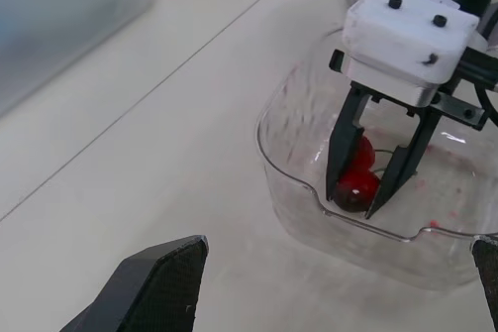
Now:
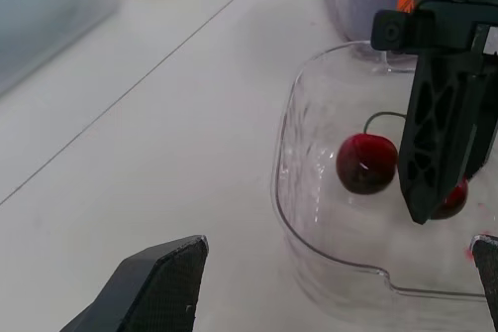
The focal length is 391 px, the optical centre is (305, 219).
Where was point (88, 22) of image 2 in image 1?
[126, 17]
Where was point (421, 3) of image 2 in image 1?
moved
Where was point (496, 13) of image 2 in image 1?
moved
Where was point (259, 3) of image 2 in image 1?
[284, 2]
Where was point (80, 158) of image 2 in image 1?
[117, 142]
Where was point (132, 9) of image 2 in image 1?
[165, 6]
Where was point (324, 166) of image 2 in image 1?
hidden
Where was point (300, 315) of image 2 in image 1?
[308, 288]
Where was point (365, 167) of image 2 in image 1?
moved
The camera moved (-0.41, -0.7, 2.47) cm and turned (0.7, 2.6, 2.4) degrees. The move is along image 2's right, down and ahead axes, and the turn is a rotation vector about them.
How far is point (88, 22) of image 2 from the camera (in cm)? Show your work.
Same point in image 1: (126, 17)
Lens distortion: small
With the camera's turn undone = (126, 17) rotated by (-0.7, -2.6, -2.4) degrees = (97, 27)
Shift in x = 97 - 88 = 9 px, too small to triangulate
Estimated depth ≈ 37.7 cm
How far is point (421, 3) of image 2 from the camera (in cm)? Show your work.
Same point in image 1: it moved, so can't triangulate
Estimated depth ≈ 14.0 cm
